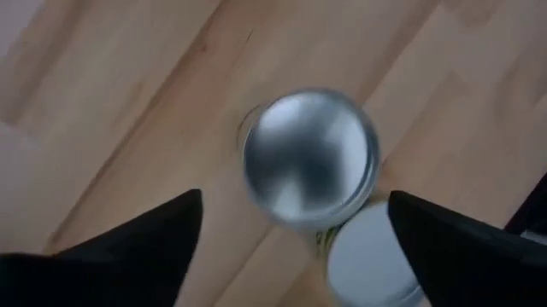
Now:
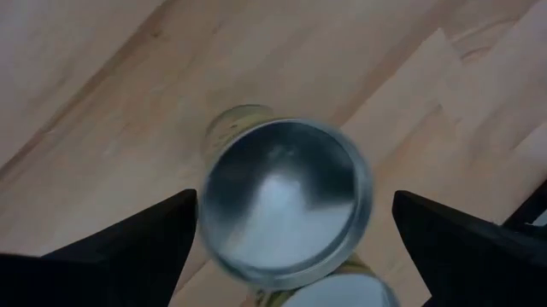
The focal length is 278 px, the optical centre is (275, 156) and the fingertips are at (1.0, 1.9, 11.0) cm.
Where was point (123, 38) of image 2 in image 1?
[179, 57]
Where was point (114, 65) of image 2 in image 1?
[173, 78]
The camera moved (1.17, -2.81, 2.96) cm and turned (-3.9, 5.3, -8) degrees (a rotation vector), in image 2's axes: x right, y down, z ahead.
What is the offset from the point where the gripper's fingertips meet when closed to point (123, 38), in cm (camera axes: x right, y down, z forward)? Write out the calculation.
Match in image 1: (179, 57)
Lens distortion: small
With the camera's turn undone = (179, 57) rotated by (3.9, -5.3, 8) degrees = (163, 16)
Shift in x = 163 - 123 = 40 px
Pixels from centre = 163 - 275 = -112 px
Depth = (focal length * move right - pixels from centre * move ahead) / shift = (278 * 1.17 - (-112) * 2.96) / 40 = (325.26 - (-331.52)) / 40 = 656.78 / 40 = 16.4 cm
Right of the camera = (x - centre x) * depth / focal length = (123 - 275) * 16.4 / 278 = -9.0 cm
Down from the camera = (y - centre y) * depth / focal length = (38 - 156) * 16.4 / 278 = -7.0 cm
From the fingertips = (right, down, depth) - fingertips = (-9.0, -7.0, 16.4) - (1.0, 1.9, 11.0) = (-10.0, -8.9, 5.4) cm
Between the fingers? no
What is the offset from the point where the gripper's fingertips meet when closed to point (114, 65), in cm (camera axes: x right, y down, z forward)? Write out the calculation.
Match in image 1: (173, 78)
Lens distortion: small
With the camera's turn undone = (173, 78) rotated by (3.9, -5.3, 8) degrees = (154, 37)
Shift in x = 154 - 114 = 40 px
Pixels from centre = 154 - 275 = -121 px
Depth = (focal length * move right - pixels from centre * move ahead) / shift = (278 * 1.17 - (-121) * 2.96) / 40 = (325.26 - (-358.16)) / 40 = 683.42 / 40 = 17.1 cm
Right of the camera = (x - centre x) * depth / focal length = (114 - 275) * 17.1 / 278 = -9.9 cm
Down from the camera = (y - centre y) * depth / focal length = (65 - 156) * 17.1 / 278 = -5.6 cm
From the fingertips = (right, down, depth) - fingertips = (-9.9, -5.6, 17.1) - (1.0, 1.9, 11.0) = (-10.9, -7.5, 6.1) cm
Between the fingers? no
